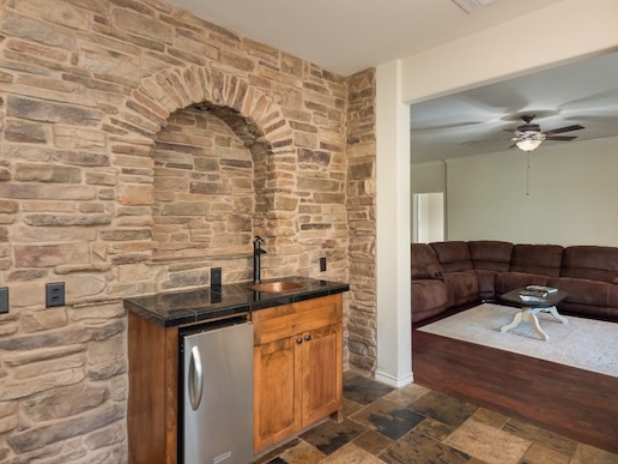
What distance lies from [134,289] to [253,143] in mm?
1382

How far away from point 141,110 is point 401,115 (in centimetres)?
196

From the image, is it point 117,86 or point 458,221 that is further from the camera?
point 458,221

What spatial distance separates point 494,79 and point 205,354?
250 cm

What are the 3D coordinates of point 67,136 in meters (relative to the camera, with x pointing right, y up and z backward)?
(-1.24, 0.50, -2.02)

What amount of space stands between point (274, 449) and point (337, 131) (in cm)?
248

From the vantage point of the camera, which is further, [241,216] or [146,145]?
[241,216]

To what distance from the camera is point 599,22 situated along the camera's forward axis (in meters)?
2.03

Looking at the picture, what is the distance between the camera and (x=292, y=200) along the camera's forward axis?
10.0ft

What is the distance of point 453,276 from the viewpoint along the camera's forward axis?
5.82m

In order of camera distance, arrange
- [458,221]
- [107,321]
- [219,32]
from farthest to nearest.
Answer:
1. [458,221]
2. [219,32]
3. [107,321]

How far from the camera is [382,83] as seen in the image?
124 inches

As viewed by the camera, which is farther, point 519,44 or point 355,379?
point 355,379

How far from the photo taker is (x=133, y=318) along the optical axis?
216 cm

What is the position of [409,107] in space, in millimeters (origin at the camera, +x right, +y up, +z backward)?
(853, 1059, -3147)

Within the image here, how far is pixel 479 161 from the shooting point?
7561mm

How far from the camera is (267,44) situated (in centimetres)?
283

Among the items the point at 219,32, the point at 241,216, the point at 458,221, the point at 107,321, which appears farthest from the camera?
the point at 458,221

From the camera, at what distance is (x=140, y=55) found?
7.41 ft

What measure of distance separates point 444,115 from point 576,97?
55.6 inches

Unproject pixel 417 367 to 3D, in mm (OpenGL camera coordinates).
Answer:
(1011, -1252, -3507)

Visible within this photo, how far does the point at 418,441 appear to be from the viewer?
2345 millimetres

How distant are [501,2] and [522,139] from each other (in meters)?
2.96
